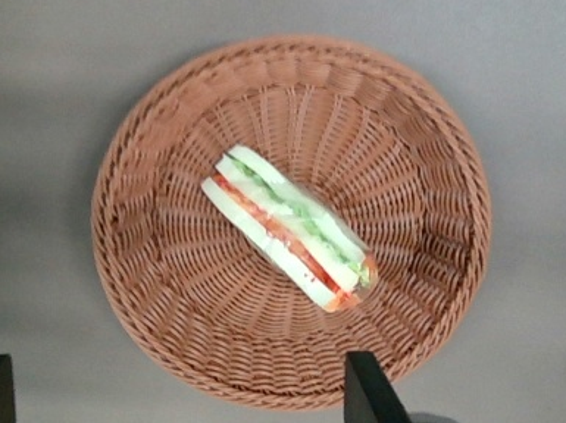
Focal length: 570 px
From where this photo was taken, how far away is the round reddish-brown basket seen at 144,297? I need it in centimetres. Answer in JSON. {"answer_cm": 45.4}
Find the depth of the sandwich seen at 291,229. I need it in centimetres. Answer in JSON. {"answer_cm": 38.3}
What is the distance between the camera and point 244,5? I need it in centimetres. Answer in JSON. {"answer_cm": 42.0}
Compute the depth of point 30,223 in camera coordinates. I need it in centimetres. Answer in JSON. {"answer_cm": 47.1}
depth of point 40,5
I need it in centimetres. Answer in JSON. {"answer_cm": 41.3}
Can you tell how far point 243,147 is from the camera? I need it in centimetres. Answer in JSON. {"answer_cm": 42.7}
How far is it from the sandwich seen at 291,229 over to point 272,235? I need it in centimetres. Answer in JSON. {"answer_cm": 1.5}
